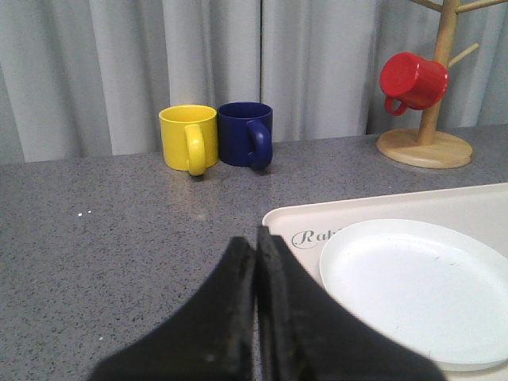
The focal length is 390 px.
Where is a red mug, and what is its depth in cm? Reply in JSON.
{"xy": [413, 79], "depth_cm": 53.4}
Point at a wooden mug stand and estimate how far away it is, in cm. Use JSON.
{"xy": [425, 147], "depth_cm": 64.7}
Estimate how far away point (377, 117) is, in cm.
73.8
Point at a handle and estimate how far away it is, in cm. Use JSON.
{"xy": [196, 162], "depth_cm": 55.1}
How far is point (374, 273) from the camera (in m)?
0.388
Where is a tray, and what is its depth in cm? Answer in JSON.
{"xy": [473, 210], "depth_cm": 49.0}
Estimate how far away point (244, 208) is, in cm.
50.5
